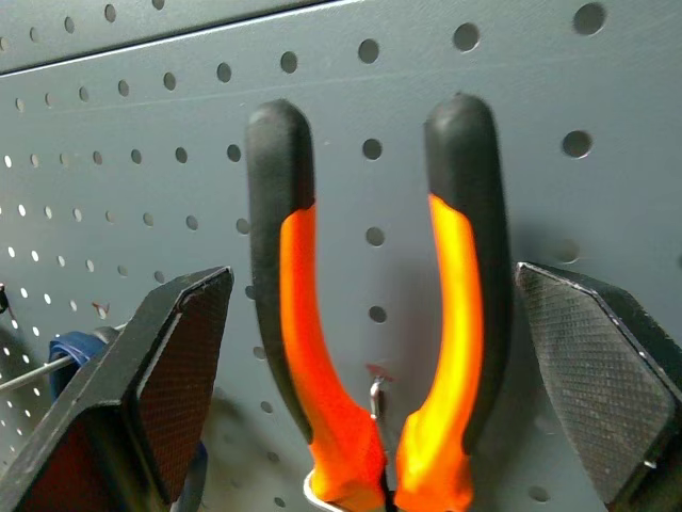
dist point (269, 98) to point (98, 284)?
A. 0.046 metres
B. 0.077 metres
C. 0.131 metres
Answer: C.
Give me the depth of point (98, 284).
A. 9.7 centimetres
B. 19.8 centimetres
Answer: B.
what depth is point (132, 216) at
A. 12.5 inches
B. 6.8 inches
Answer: B.
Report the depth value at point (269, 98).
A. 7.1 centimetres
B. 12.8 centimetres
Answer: B.
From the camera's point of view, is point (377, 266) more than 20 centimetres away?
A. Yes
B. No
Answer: B.
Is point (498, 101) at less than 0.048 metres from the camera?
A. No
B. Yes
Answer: A.
